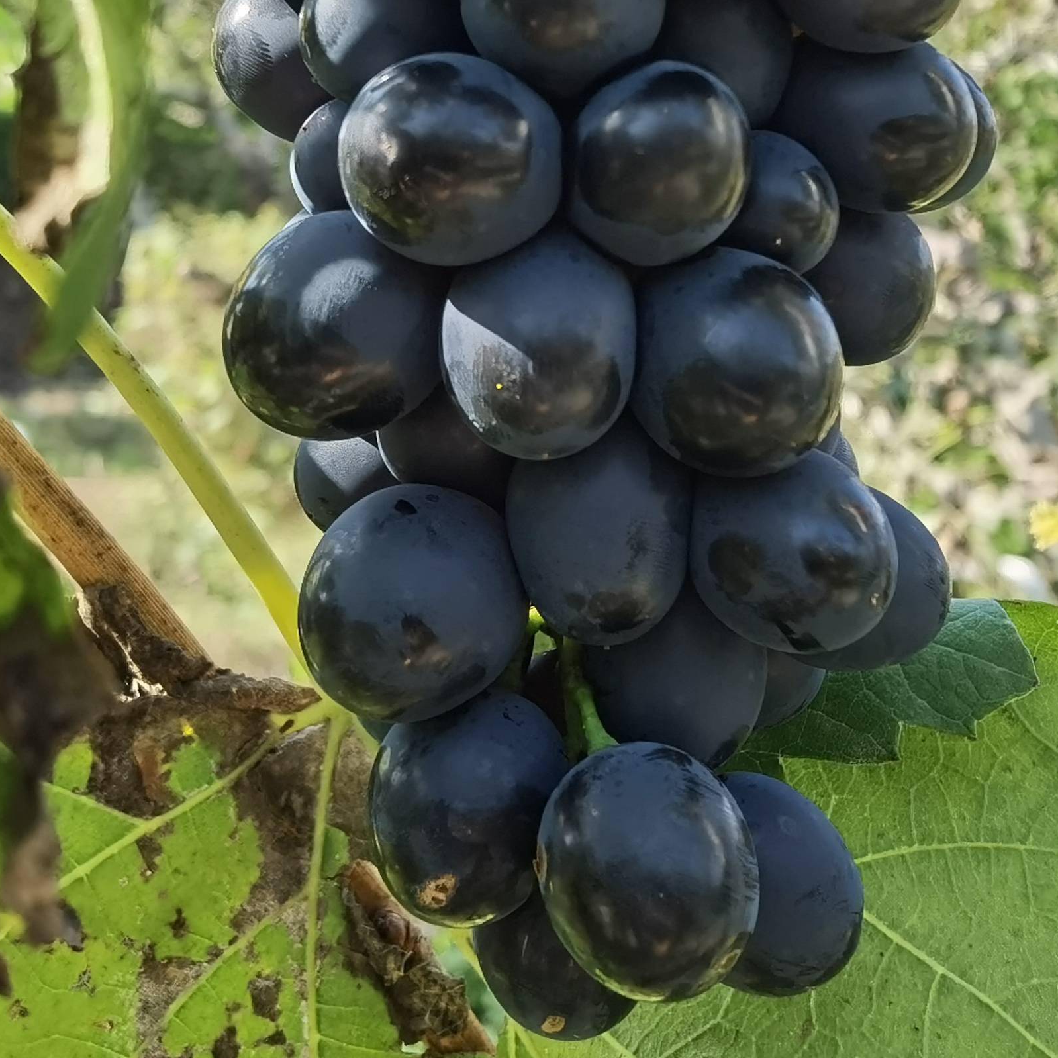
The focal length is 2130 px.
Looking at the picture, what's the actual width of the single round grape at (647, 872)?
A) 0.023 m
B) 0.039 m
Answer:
A
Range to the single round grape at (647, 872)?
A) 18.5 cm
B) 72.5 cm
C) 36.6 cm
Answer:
A
